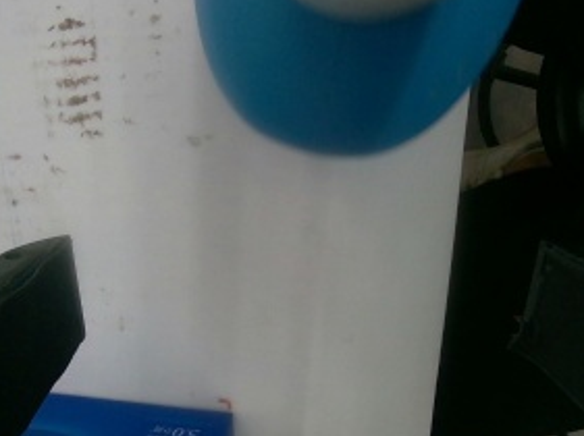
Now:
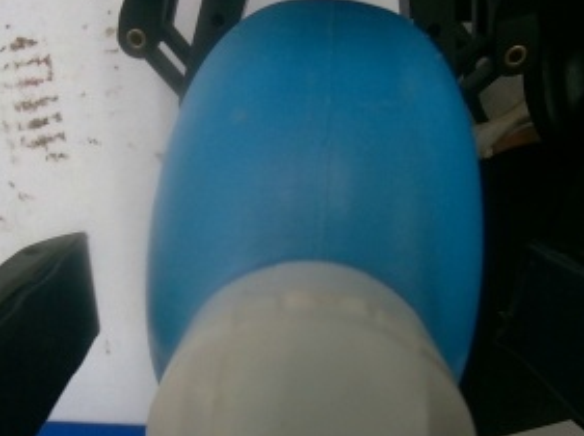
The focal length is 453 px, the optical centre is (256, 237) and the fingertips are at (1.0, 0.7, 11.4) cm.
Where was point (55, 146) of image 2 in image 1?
[91, 123]
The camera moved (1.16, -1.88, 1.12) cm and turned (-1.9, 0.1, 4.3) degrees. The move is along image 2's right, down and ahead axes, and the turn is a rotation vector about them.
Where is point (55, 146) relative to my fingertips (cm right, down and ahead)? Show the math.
Same point in image 1: (91, 123)
Lens distortion: small
Corrected for the turn = (91, 123) rotated by (1.9, -0.1, -4.3) degrees = (80, 120)
Parallax in y = 120 - 146 = -26 px
Pixels from centre = 120 - 237 = -117 px
Depth = (focal length * move down - pixels from centre * move ahead) / parallax = (453 * (-1.88) - (-117) * 1.12) / (-26) = (-851.64 - (-131.04)) / (-26) = -720.6 / (-26) = 27.7 cm
Right of the camera = (x - centre x) * depth / focal length = (55 - 256) * 27.7 / 453 = -12.3 cm
Down from the camera = (y - centre y) * depth / focal length = (146 - 237) * 27.7 / 453 = -5.6 cm
Offset = (right, down, depth) - fingertips = (-12.3, -5.6, 27.7) - (1.0, 0.7, 11.4) = (-13.3, -6.3, 16.3) cm
Between the fingers? no
